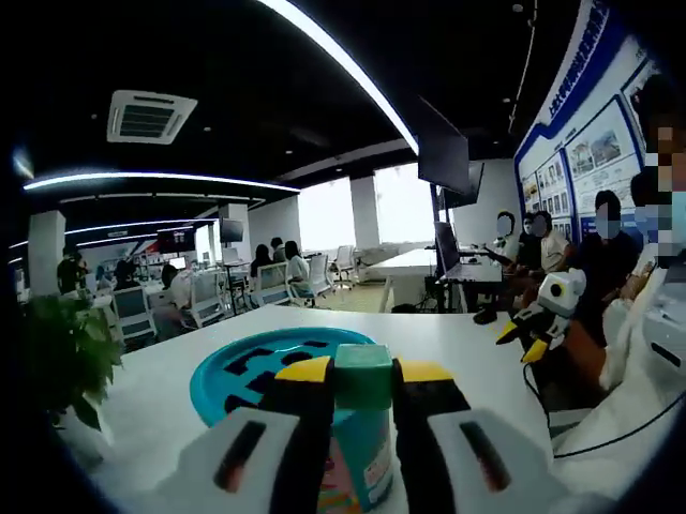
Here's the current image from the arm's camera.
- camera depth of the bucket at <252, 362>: 0.21 meters
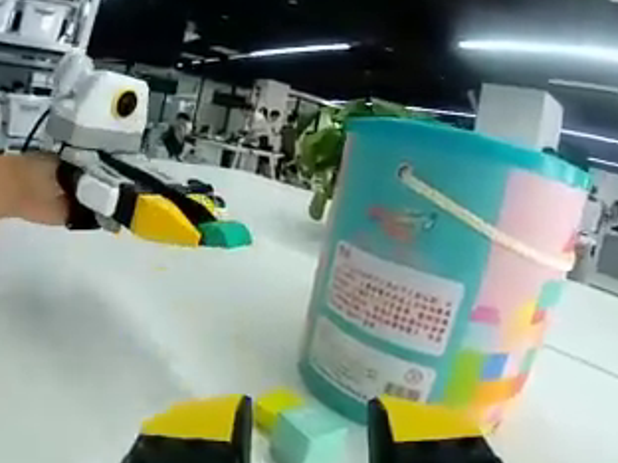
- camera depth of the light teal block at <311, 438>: 0.20 meters
